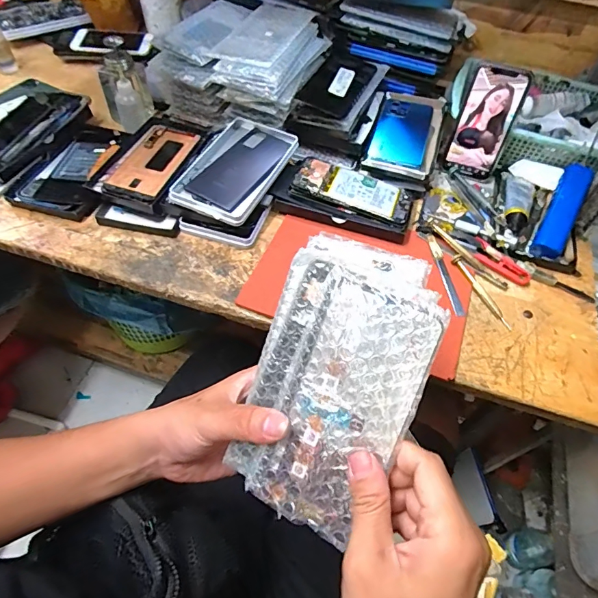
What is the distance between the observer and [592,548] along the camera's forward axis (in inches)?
19.08

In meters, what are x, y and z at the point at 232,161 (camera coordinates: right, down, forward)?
(-0.089, -0.186, 0.583)

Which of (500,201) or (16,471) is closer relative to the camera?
(16,471)

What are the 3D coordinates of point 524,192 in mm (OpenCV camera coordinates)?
(318, -150, 609)

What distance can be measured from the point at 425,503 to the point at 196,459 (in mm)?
174

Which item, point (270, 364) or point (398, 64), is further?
point (398, 64)

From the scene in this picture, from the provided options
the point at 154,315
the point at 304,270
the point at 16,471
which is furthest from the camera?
the point at 154,315

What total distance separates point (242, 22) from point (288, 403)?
1.904 feet

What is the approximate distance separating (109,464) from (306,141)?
19.76 inches

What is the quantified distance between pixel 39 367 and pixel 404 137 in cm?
104.2

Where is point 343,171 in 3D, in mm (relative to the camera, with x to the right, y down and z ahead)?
(62, -180, 608)

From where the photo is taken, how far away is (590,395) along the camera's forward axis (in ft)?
1.493

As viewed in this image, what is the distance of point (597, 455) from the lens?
1.755ft

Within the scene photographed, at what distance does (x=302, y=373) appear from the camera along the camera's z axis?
11.38 inches

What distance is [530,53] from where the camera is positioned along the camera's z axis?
693 mm

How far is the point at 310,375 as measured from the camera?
28.6cm

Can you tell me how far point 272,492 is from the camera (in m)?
0.291

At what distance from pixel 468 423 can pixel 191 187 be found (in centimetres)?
60.2

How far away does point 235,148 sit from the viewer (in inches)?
23.68

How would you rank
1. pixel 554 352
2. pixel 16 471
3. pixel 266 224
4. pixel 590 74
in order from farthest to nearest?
1. pixel 590 74
2. pixel 266 224
3. pixel 554 352
4. pixel 16 471

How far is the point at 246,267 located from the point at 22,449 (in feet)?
0.957

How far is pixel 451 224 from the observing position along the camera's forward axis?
0.581 m

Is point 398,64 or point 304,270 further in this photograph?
point 398,64
